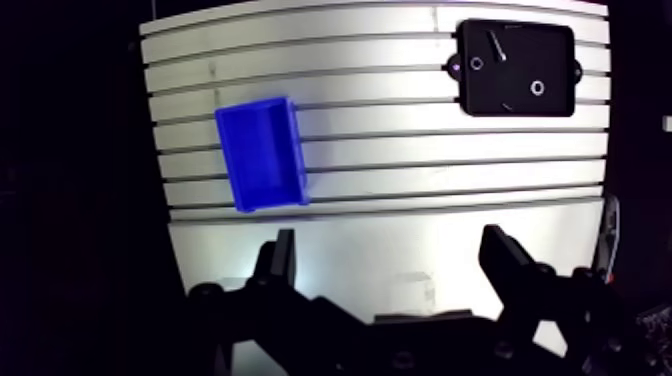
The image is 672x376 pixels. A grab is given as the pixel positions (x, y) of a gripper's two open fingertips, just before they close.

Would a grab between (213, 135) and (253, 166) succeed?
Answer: Yes

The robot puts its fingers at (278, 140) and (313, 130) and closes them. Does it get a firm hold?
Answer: Yes

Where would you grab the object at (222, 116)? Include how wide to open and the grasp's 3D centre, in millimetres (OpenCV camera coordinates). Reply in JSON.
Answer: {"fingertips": [[284, 137], [306, 135]], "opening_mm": 31, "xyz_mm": [-37, -78, 540]}

